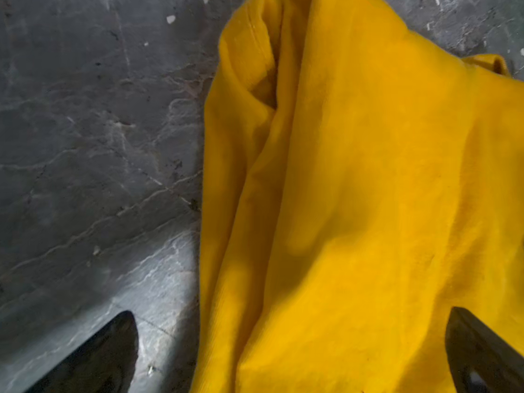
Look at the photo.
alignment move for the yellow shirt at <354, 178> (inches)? 0.9 inches right, 1.1 inches up.
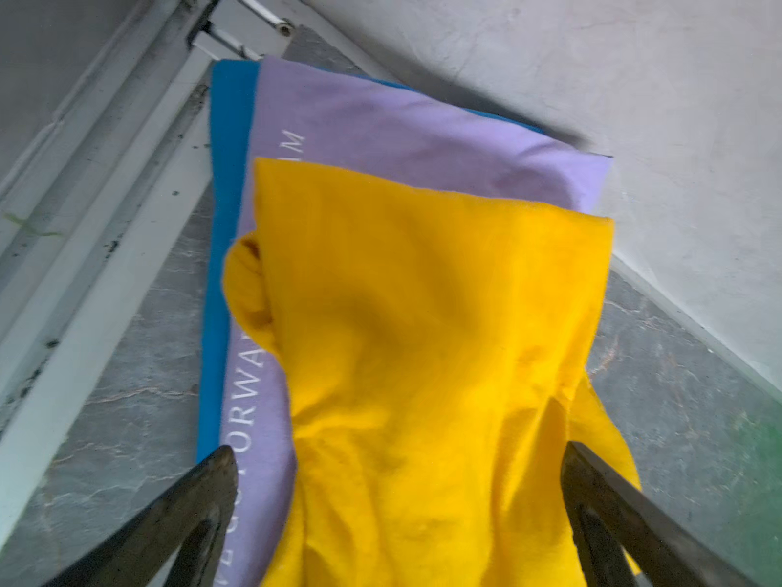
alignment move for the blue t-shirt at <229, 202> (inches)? 2.9 inches left, 2.1 inches up.
